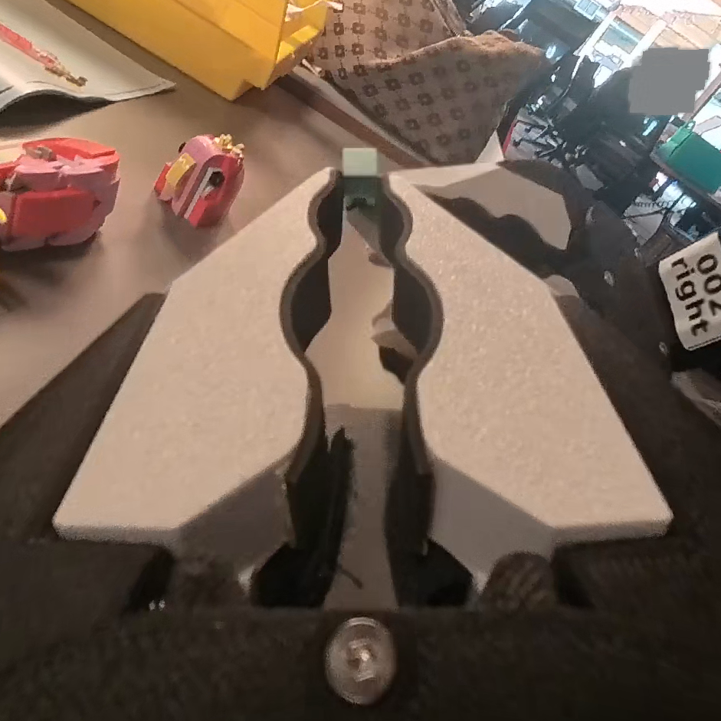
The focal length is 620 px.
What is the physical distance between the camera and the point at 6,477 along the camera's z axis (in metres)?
0.073

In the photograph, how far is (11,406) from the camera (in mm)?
193

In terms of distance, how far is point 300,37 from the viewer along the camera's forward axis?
54.4 centimetres

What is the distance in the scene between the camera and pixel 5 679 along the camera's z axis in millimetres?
59

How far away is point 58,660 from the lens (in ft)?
0.187

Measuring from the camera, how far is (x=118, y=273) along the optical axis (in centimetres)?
26.1

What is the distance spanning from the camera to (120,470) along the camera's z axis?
0.241 ft

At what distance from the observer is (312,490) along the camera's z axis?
7.6 cm

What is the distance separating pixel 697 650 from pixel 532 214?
0.535 ft

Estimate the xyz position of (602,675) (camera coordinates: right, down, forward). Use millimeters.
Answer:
(19, 24, 55)

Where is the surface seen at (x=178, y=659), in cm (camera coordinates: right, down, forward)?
(-1.5, 2.3, 5.6)

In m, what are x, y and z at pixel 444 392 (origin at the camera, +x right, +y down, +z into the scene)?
(0.011, 0.003, 0.082)

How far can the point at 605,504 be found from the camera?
0.230 ft
